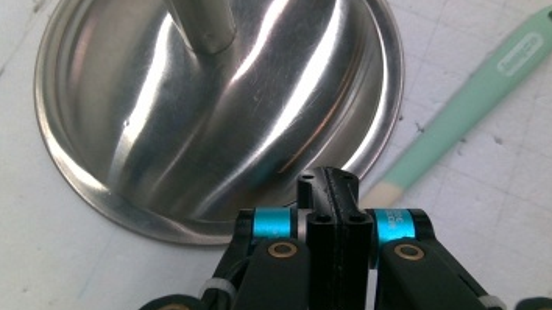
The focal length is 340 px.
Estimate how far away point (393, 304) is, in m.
0.064
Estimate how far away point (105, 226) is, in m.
0.125
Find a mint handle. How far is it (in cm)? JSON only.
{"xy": [476, 94], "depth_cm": 12.9}
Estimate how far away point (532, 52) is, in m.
0.132
